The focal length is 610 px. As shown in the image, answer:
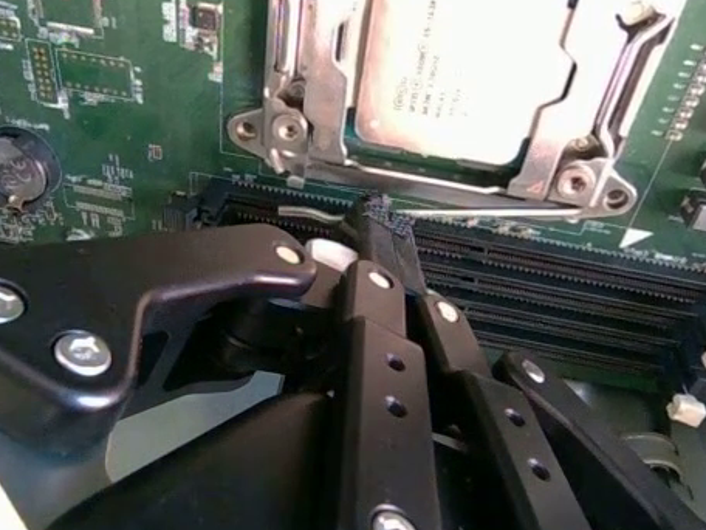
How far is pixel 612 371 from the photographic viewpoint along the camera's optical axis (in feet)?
0.604

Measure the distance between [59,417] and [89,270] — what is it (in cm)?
2.5

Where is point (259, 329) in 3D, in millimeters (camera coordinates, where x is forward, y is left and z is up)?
(111, 17, -12)

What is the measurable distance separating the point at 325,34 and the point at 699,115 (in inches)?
3.34

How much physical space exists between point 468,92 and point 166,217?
8.7 cm

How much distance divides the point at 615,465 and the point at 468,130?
0.250ft

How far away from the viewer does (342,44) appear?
0.439 ft

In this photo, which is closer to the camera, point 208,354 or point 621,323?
point 208,354

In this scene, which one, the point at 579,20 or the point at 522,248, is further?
the point at 522,248

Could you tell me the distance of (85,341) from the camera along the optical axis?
2.87 inches

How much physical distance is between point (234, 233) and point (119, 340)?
39mm

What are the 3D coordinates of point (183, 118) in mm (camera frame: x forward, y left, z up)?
(158, 44, 38)

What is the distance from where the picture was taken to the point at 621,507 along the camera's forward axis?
0.318ft

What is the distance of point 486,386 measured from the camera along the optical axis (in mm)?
102

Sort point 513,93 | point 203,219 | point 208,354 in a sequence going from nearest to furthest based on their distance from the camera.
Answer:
point 208,354, point 513,93, point 203,219

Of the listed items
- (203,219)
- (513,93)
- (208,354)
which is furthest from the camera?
(203,219)

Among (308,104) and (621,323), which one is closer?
(308,104)

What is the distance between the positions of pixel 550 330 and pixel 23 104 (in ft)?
0.522

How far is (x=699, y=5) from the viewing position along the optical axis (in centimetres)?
12.7

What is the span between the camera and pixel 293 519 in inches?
2.68

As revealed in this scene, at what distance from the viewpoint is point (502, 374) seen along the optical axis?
120 mm

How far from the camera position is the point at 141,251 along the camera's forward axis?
0.308ft

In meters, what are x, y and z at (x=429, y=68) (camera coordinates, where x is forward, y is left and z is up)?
(0.133, -0.016, 0.042)
